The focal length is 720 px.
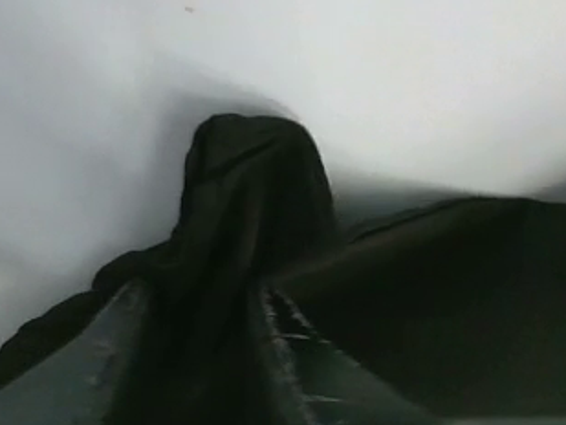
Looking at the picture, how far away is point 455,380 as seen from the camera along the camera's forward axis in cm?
13.9

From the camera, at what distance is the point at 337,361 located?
0.322 feet

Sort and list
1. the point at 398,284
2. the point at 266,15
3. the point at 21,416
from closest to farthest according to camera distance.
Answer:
the point at 21,416, the point at 266,15, the point at 398,284

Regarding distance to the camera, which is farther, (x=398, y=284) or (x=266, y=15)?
(x=398, y=284)

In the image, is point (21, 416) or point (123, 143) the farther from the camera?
point (123, 143)

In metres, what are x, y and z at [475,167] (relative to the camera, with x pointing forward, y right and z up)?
(0.136, 0.035, 0.008)

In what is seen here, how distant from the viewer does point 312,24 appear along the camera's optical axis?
0.119m

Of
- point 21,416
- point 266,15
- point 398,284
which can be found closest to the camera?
point 21,416

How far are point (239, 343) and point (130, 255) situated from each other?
27 millimetres

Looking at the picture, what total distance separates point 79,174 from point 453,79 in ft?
0.224

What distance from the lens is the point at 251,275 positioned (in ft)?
0.439

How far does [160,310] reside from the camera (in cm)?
13.1

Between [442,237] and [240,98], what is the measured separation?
0.046 meters

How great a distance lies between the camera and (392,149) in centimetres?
13.2

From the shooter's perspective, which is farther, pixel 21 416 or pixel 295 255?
pixel 295 255

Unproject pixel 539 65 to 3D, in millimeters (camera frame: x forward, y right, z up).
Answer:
(126, 43, 25)

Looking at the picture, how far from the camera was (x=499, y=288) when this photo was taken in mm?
141

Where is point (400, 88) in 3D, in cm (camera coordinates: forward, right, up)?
(12.6, 2.0, 2.1)

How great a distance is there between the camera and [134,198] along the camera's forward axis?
0.434 feet

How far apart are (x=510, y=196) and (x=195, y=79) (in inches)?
2.50

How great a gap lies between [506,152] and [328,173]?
32 mm

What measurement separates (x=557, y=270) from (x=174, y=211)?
0.241ft

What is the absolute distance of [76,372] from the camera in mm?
91
